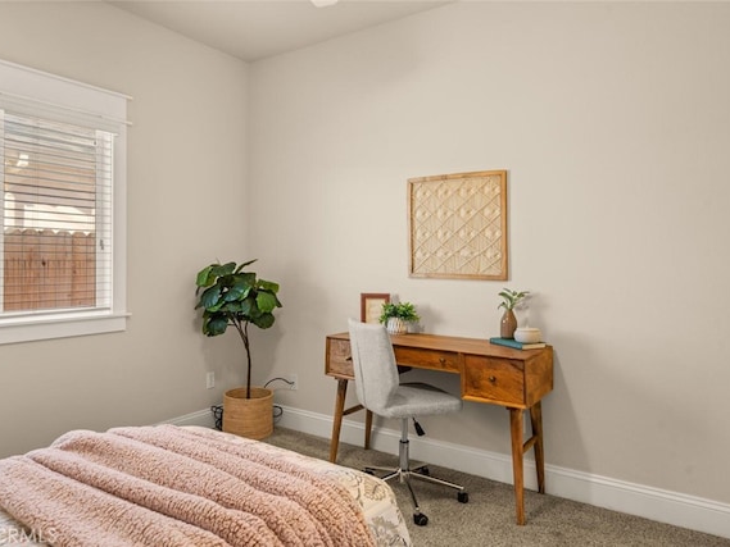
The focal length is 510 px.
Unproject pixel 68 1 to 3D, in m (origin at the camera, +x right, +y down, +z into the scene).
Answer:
(-1.75, -1.61, 3.00)

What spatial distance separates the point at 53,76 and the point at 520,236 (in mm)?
2851

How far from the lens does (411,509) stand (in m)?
2.65

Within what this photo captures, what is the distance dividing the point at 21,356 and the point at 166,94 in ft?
6.38

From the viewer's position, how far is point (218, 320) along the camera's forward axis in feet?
11.8

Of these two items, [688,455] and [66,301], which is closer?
[688,455]

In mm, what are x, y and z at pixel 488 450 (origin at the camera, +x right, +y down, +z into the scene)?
(732, 1054, 3059)

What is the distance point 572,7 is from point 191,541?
3.04m

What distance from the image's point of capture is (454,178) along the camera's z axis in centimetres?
316

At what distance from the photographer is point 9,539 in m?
1.25

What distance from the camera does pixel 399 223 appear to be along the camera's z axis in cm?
340

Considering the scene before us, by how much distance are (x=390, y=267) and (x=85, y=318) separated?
1.94 meters

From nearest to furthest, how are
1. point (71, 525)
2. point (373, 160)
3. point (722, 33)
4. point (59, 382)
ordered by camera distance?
1. point (71, 525)
2. point (722, 33)
3. point (59, 382)
4. point (373, 160)

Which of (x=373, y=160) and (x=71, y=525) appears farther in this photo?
(x=373, y=160)

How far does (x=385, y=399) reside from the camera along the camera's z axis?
2.67m

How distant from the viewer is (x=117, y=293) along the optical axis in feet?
10.8

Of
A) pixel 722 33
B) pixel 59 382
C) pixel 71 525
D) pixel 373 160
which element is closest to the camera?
pixel 71 525

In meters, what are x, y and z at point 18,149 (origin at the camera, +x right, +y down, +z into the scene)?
(-1.95, -0.70, 2.86)

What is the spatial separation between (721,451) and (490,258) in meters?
1.45

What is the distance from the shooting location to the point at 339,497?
1.45 metres

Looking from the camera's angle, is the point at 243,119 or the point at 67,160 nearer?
the point at 67,160

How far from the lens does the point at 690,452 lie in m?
2.51

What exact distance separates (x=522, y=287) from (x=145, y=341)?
2.48 m
